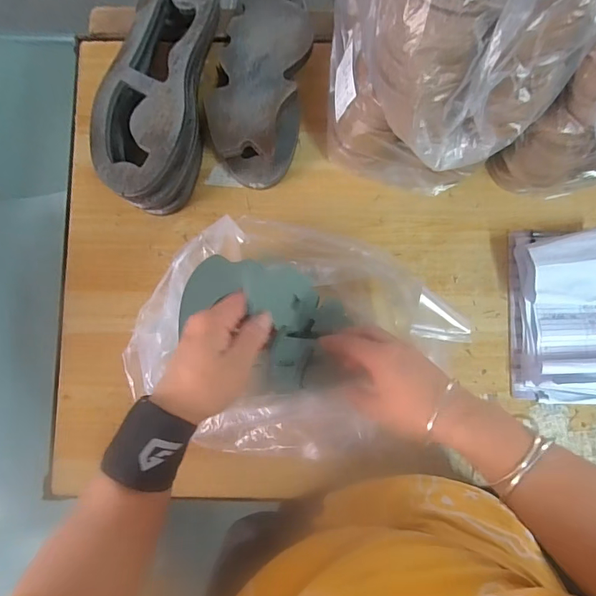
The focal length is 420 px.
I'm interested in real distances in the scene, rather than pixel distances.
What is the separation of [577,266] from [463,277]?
12.8 centimetres

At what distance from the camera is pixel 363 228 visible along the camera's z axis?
552 mm

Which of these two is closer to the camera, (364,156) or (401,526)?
(401,526)

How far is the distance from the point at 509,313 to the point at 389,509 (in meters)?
0.318

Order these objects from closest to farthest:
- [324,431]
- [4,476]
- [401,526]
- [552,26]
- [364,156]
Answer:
[401,526]
[552,26]
[324,431]
[364,156]
[4,476]

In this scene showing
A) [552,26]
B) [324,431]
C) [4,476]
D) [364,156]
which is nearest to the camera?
[552,26]

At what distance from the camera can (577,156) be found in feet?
1.574

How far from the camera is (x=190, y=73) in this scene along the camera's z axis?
1.721 ft

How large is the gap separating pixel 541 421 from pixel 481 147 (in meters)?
0.334

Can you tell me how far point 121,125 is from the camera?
0.536m

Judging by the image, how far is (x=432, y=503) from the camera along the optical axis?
1.084 ft

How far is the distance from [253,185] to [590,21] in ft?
1.178

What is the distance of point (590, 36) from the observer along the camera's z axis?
365 mm

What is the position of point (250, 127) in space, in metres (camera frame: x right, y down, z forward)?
(-0.057, -0.203, 0.532)

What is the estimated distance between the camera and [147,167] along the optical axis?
0.500m

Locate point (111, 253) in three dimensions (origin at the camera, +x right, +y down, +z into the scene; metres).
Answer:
(-0.237, -0.053, 0.547)

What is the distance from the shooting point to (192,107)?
529 mm

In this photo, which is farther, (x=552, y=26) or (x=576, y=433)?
(x=576, y=433)

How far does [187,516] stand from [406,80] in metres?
0.504

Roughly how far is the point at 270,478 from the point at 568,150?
0.510 metres

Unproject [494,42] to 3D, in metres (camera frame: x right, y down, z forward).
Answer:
(0.158, -0.201, 0.354)

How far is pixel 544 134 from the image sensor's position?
1.505ft

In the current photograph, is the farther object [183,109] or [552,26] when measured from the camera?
[183,109]
